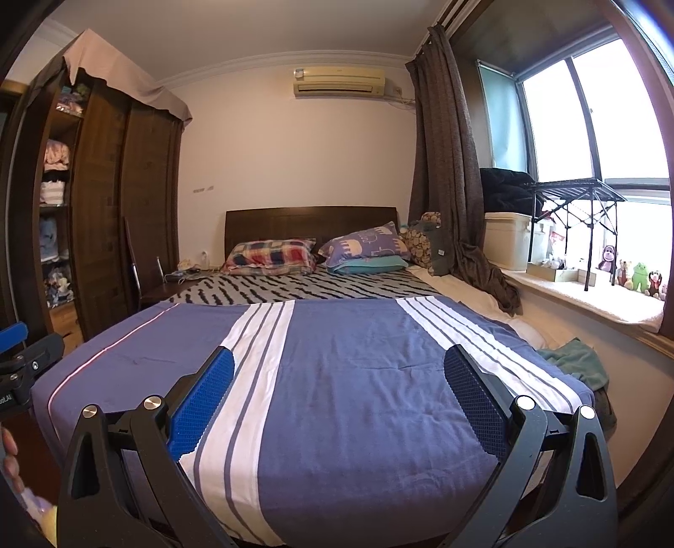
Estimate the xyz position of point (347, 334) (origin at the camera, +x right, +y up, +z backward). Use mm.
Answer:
(33, -175, -790)

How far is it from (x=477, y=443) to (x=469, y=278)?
3.904 feet

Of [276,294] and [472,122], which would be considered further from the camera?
[472,122]

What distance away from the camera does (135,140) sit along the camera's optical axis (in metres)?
1.313

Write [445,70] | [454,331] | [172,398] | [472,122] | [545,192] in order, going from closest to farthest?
[172,398]
[454,331]
[545,192]
[445,70]
[472,122]

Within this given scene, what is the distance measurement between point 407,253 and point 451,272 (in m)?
0.400

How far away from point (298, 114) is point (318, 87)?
1.031 ft

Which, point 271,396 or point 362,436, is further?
point 271,396

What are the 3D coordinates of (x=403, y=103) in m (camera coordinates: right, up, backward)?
(0.624, 1.625, -1.965)

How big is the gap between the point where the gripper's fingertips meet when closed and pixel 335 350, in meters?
0.572

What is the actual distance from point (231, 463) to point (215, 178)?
2325 mm

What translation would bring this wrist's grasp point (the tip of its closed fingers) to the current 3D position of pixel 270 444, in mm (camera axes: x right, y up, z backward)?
(-105, -225, -210)

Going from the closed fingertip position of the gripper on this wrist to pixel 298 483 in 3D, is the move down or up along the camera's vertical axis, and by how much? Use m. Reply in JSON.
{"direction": "down", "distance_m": 0.253}

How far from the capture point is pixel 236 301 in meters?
1.204

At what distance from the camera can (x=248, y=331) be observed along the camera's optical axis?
0.807 m

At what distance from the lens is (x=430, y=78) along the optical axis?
1485mm

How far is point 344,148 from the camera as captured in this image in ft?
6.769

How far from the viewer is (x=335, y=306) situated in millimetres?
1069

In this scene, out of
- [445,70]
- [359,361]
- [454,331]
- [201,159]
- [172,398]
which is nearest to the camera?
[172,398]

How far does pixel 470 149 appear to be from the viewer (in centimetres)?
128.5

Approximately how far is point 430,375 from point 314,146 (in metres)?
2.076

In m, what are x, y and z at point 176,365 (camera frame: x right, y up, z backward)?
(-0.418, -0.229, -0.556)

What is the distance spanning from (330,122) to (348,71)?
518mm

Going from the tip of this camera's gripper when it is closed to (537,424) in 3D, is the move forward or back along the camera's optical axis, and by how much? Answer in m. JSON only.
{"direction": "back", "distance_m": 0.078}

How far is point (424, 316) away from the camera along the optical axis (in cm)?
93.9

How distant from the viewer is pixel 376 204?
216.4 centimetres

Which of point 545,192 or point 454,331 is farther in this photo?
point 545,192
